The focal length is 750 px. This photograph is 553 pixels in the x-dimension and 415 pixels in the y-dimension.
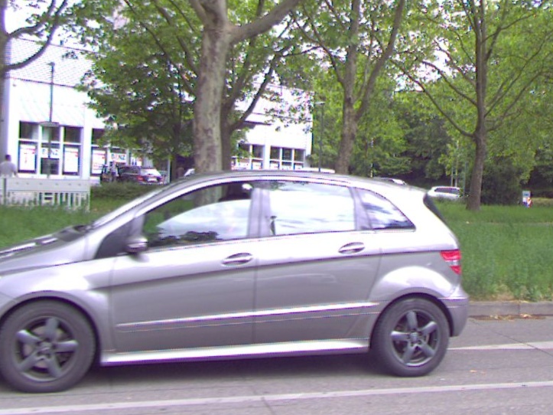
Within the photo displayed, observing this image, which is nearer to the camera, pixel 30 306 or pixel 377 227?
pixel 30 306

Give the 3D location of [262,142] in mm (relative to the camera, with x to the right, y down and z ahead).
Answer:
(-936, -4712, 56906)

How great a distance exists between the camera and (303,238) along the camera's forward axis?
19.2ft

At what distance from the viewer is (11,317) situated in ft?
17.6

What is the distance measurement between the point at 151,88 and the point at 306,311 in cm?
2511

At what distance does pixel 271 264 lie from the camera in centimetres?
572

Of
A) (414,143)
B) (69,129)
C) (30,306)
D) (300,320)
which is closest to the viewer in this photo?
(30,306)

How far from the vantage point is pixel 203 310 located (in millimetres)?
5618

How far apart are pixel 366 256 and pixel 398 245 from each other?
32cm

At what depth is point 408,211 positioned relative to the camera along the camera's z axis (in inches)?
241

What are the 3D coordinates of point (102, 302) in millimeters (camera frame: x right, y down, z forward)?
(-1209, 644, 5459)

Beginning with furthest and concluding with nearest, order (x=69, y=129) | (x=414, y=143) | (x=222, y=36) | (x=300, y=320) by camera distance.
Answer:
(x=414, y=143) → (x=69, y=129) → (x=222, y=36) → (x=300, y=320)

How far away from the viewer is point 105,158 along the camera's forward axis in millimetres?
44096

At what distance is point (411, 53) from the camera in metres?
33.4

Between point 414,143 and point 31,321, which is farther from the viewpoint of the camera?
point 414,143

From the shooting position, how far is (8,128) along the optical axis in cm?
4307

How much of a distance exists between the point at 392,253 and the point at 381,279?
232 millimetres

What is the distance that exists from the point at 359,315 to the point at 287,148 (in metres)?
53.3

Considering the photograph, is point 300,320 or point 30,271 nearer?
point 30,271

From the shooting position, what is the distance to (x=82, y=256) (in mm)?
5487

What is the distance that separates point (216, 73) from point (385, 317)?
5.10 metres

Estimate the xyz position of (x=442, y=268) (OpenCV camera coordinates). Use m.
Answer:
(1.35, 0.47, 6.02)

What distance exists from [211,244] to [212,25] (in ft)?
16.2
